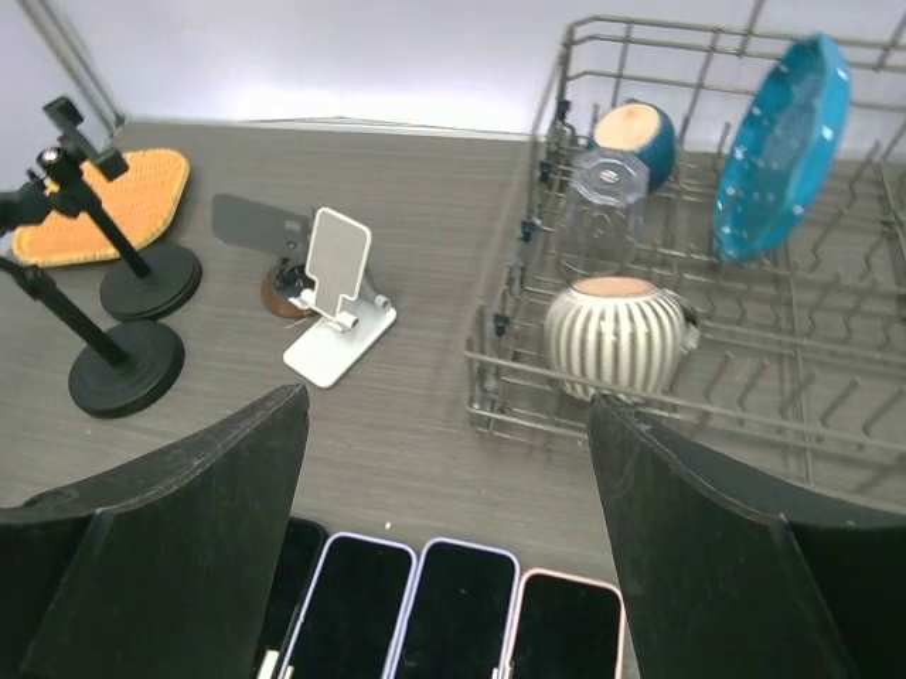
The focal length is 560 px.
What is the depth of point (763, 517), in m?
0.065
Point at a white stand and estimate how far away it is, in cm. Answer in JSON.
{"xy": [326, 347], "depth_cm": 54.3}
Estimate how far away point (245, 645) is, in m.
0.109
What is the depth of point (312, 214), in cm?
67.2
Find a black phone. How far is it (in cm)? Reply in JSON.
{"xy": [350, 616], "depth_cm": 39.7}
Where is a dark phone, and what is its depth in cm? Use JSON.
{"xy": [568, 625], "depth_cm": 37.9}
